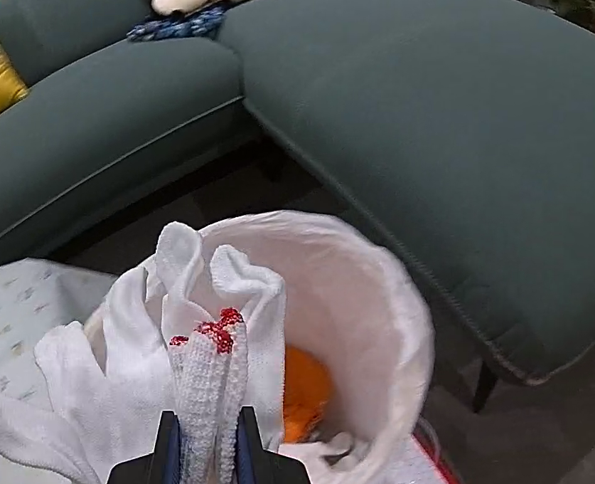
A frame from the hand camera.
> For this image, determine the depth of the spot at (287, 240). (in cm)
36.0 centimetres
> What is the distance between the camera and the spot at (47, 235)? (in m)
0.799 metres
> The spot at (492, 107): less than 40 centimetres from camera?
no
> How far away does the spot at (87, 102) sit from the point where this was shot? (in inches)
31.9 inches
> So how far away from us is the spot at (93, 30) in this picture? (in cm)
106.9 centimetres
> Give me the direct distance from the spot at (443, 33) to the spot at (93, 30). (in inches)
36.6 inches
